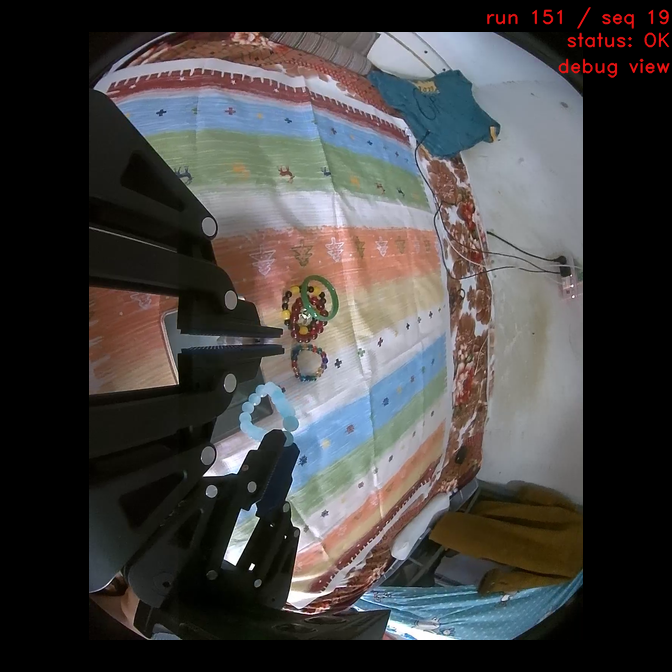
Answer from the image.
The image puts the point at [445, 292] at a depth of sixty-six centimetres.
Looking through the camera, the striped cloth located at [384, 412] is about fifty-one centimetres away.
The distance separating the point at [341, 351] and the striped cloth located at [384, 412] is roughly twenty-one centimetres.
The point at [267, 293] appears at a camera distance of thirty-one centimetres.
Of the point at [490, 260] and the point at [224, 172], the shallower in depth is the point at [224, 172].
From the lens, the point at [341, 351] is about forty centimetres away.
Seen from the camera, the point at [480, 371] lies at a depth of eighty-six centimetres.
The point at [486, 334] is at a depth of eighty-three centimetres.
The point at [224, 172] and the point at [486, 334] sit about one hundred two centimetres from each other.
